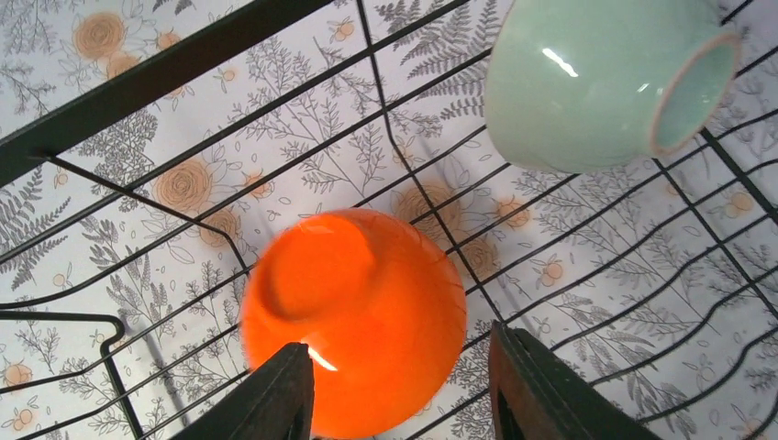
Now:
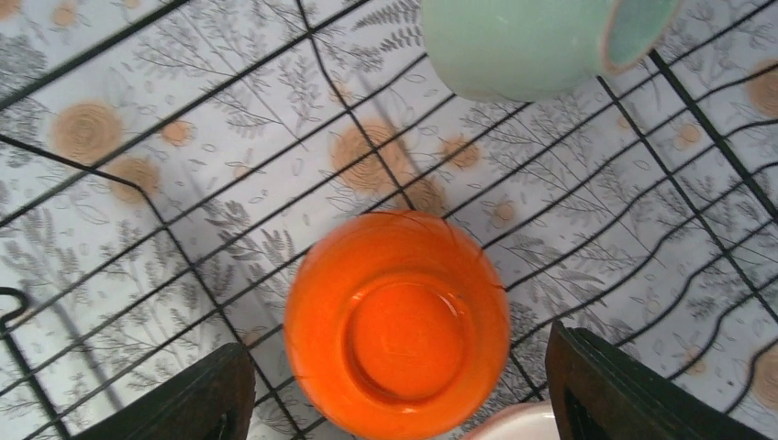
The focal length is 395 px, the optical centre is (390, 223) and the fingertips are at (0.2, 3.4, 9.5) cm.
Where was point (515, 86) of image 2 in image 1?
[565, 158]
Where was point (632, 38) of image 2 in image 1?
[679, 123]
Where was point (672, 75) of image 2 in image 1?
[721, 148]
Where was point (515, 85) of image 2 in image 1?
[565, 158]
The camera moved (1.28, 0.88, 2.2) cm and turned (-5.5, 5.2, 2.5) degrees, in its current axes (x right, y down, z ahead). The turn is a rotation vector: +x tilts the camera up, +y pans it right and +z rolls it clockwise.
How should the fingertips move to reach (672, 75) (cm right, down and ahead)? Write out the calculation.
Same point in image 1: (721, 148)
Lens distortion: small
With the camera's turn undone = (721, 148) rotated by (5.5, -5.2, -2.5) degrees = (667, 101)
Disparity in y = 101 - 75 = 26 px
Pixels from centre = 101 - 223 = -122 px
Depth = (focal length × move down - pixels from centre × move ahead) / disparity = (395 × 0.88 - (-122) × 2.2) / 26 = (347.6 - (-268.4)) / 26 = 616 / 26 = 23.7 cm
Right of the camera ≈ 17.2 cm
Down from the camera ≈ -9.0 cm
From the fingertips = (right, down, depth) - fingertips = (17.2, -9.0, 23.7) - (0.2, 3.4, 9.5) = (17.0, -12.4, 14.2) cm
Between the fingers? no
